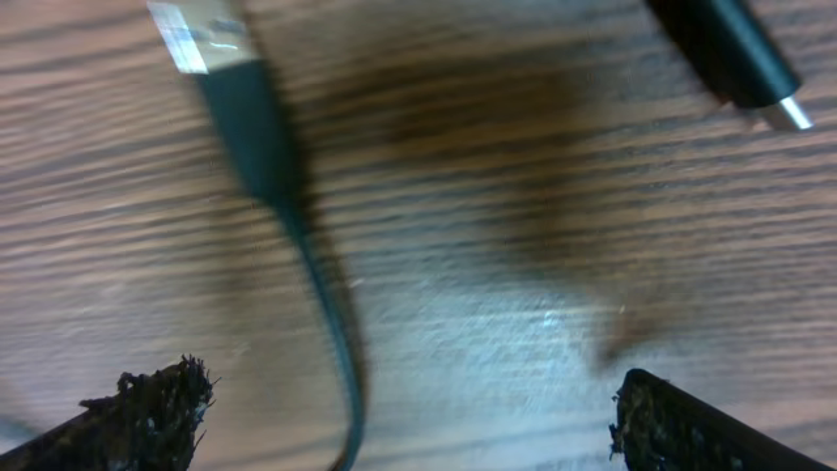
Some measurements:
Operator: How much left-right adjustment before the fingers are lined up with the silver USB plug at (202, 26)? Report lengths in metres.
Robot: left: 0.044
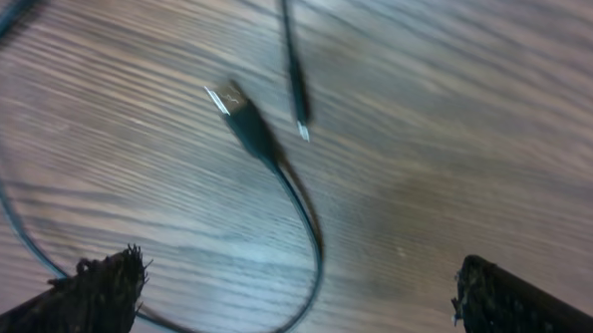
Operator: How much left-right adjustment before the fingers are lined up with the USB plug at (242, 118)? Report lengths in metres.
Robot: left: 0.030
